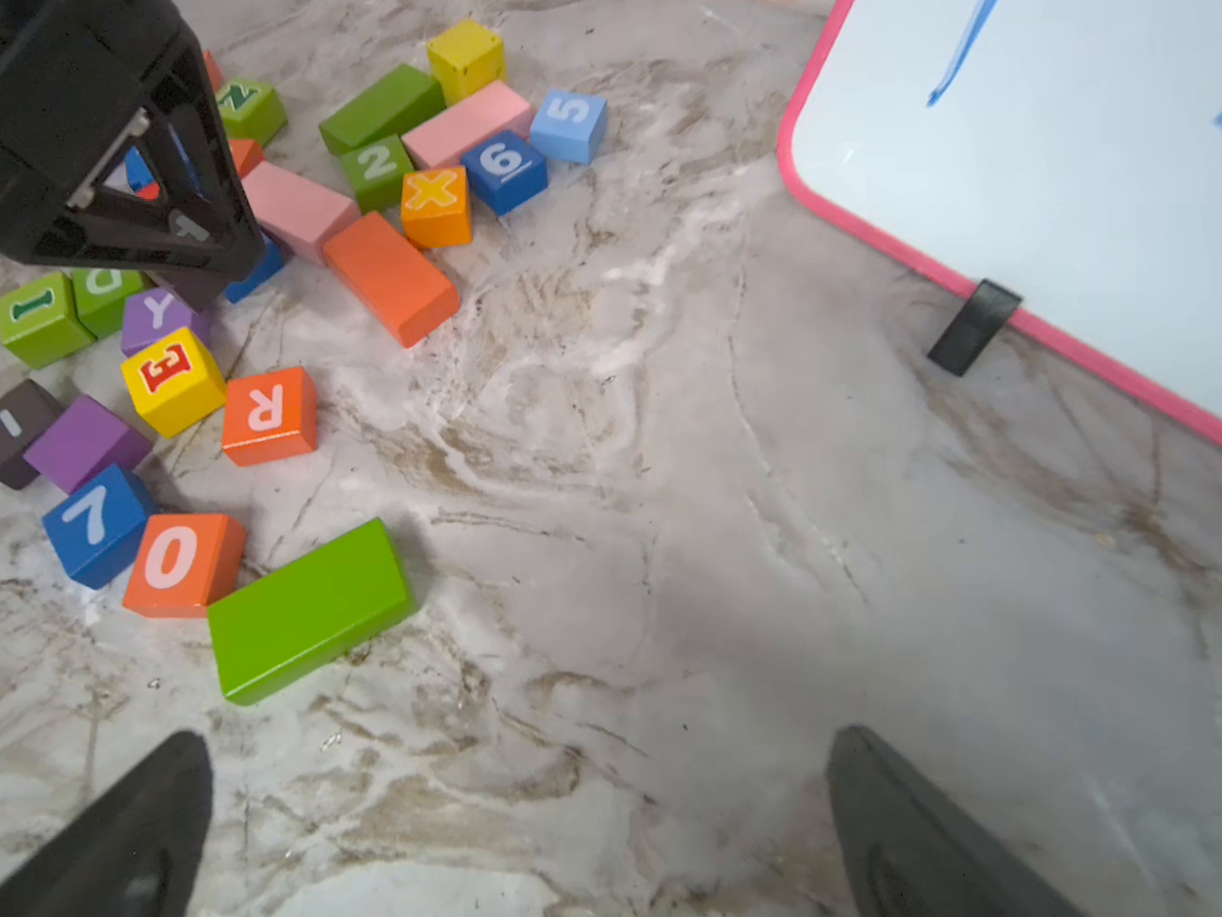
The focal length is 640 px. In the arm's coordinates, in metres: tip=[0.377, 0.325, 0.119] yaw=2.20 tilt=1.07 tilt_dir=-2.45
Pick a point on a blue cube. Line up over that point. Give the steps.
Blue cube: pixel (91, 526)
Going straight down, the gripper lands at: (568, 816)
Gap right in the image ≈ -0.161 m
Gap up in the image ≈ 0.079 m
Image right, in the arm's axes = (cos(yaw), sin(yaw)) = (cos(2.20), sin(2.20)) = (-0.589, 0.808)
Image up, in the arm's axes = (-sin(yaw), cos(yaw)) = (-0.808, -0.589)
Move = gap right * image right + gap up * image up = -0.161 * (-0.589, 0.808) + 0.079 * (-0.808, -0.589) = (0.031, -0.177) m
New position = tip + move = (0.377, 0.325) + (0.031, -0.177) = (0.408, 0.148) m
Distance to move = sqrt(0.031^2 + (-0.177)^2) = 0.180 m
Lined up already (within 0.02 m)? 0.180 >= 0.02, so no
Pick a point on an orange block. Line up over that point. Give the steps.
Orange block: pixel (268, 423)
Going straight down, the gripper lands at: (568, 816)
Gap right in the image ≈ -0.105 m
Gap up in the image ≈ 0.114 m
Image right, in the arm's axes = (cos(yaw), sin(yaw)) = (cos(2.20), sin(2.20)) = (-0.589, 0.808)
Image up, in the arm's axes = (-sin(yaw), cos(yaw)) = (-0.808, -0.589)
Move = gap right * image right + gap up * image up = -0.105 * (-0.589, 0.808) + 0.114 * (-0.808, -0.589) = (-0.030, -0.152) m
New position = tip + move = (0.377, 0.325) + (-0.030, -0.152) = (0.347, 0.173) m
Distance to move = sqrt((-0.030)^2 + (-0.152)^2) = 0.155 m
Lined up already (within 0.02 m)? 0.155 >= 0.02, so no
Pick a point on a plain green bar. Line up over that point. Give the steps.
Plain green bar: pixel (286, 624)
Going straight down, the gripper lands at: (568, 816)
Gap right in the image ≈ -0.084 m
Gap up in the image ≈ 0.046 m
Image right, in the arm's axes = (cos(yaw), sin(yaw)) = (cos(2.20), sin(2.20)) = (-0.589, 0.808)
Image up, in the arm's axes = (-sin(yaw), cos(yaw)) = (-0.808, -0.589)
Move = gap right * image right + gap up * image up = -0.084 * (-0.589, 0.808) + 0.046 * (-0.808, -0.589) = (0.012, -0.095) m
New position = tip + move = (0.377, 0.325) + (0.012, -0.095) = (0.389, 0.230) m
Distance to move = sqrt(0.012^2 + (-0.095)^2) = 0.096 m
Lined up already (within 0.02 m)? 0.096 >= 0.02, so no
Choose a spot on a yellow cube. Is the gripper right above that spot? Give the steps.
Yellow cube: pixel (173, 372)
Going straight down, the gripper lands at: (568, 816)
Gap right in the image ≈ -0.147 m
Gap up in the image ≈ 0.135 m
Image right, in the arm's axes = (cos(yaw), sin(yaw)) = (cos(2.20), sin(2.20)) = (-0.589, 0.808)
Image up, in the arm's axes = (-sin(yaw), cos(yaw)) = (-0.808, -0.589)
Move = gap right * image right + gap up * image up = -0.147 * (-0.589, 0.808) + 0.135 * (-0.808, -0.589) = (-0.022, -0.198) m
New position = tip + move = (0.377, 0.325) + (-0.022, -0.198) = (0.355, 0.127) m
Distance to move = sqrt((-0.022)^2 + (-0.198)^2) = 0.199 m
Lined up (within 0.02 m)? 0.199 >= 0.02, so no
